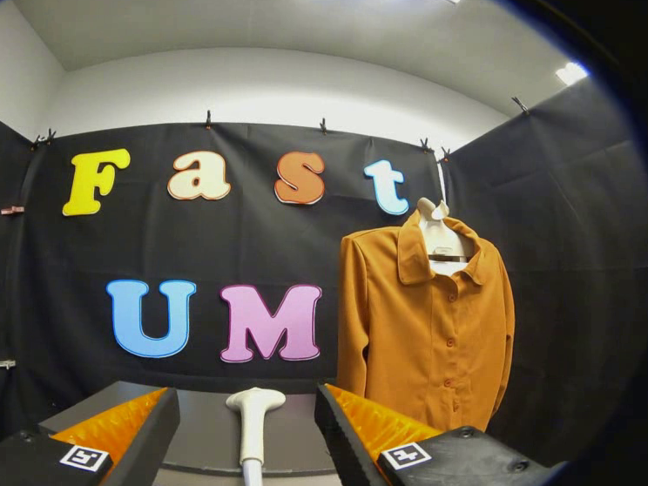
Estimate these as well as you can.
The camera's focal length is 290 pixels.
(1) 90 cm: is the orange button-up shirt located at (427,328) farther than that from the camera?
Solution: No
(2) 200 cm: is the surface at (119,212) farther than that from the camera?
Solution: No
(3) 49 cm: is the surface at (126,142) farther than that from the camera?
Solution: Yes
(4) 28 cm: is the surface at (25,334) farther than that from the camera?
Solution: Yes
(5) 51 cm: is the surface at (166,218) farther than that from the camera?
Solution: Yes
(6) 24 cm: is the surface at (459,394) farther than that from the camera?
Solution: Yes
